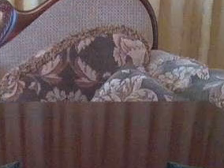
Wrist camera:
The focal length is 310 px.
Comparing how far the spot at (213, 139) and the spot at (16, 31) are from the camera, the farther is the spot at (16, 31).
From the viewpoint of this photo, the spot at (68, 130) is 394 millimetres away.
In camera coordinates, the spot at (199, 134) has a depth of 410 millimetres.
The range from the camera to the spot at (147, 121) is 442 millimetres.
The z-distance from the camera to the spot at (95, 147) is 355 millimetres.
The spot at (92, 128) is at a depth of 405 millimetres.
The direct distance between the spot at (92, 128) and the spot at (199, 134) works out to 138 millimetres.
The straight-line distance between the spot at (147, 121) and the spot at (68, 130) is 115 millimetres.
